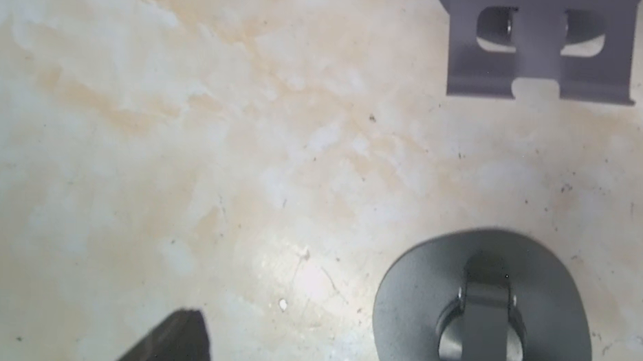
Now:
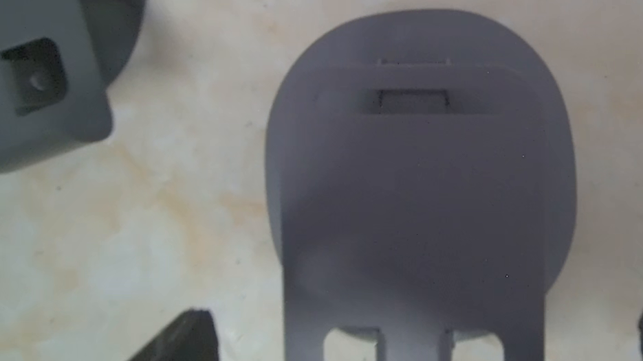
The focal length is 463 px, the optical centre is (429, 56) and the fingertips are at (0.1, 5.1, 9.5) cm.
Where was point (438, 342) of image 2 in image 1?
[557, 18]
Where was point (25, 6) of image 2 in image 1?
out of view
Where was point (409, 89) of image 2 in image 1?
out of view
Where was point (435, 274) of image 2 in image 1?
out of view
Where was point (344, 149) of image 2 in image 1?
out of view
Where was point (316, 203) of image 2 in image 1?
out of view
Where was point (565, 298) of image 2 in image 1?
out of view
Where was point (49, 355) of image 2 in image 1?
[264, 46]
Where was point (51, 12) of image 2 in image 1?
out of view
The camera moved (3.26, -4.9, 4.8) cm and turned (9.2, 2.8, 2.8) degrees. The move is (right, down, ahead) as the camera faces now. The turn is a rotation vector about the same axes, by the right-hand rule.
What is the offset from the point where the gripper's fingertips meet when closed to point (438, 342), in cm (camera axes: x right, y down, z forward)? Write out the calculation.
Match in image 1: (557, 18)
Lens distortion: small, but non-square pixels can throw off triangulation
Depth ≈ 10.2 cm
Right of the camera ≈ 0.2 cm
Down from the camera ≈ 5.9 cm
Offset = (right, down, depth) − fingertips = (0.2, 5.9, 10.2) − (0.1, 5.1, 9.5) = (0.1, 0.8, 0.7) cm
If I closed now, would that point be between the fingertips? maybe
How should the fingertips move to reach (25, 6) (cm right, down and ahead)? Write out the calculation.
Match in image 1: out of view, so can't triangulate
Depth ≈ 11.2 cm
Right of the camera = (x − centre x) × depth / focal length = (25 − 429) × 11.2 / 463 = -9.8 cm
Down from the camera = (y − centre y) × depth / focal length = (6 − 56) × 11.2 / 463 = -1.2 cm
Offset = (right, down, depth) − fingertips = (-9.8, -1.2, 11.2) − (0.1, 5.1, 9.5) = (-9.9, -6.3, 1.7) cm
If I closed now, would that point be between the fingertips? no
